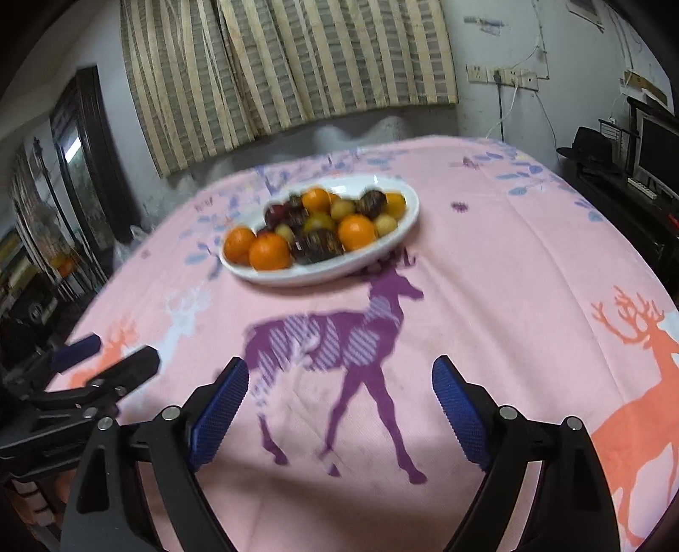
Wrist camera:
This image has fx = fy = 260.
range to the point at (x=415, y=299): 216 millimetres
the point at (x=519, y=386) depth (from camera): 130 millimetres
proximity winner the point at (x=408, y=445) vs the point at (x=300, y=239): The point at (x=408, y=445)
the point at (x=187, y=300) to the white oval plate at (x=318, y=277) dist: 190 millimetres
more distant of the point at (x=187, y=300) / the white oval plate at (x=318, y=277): The point at (x=187, y=300)
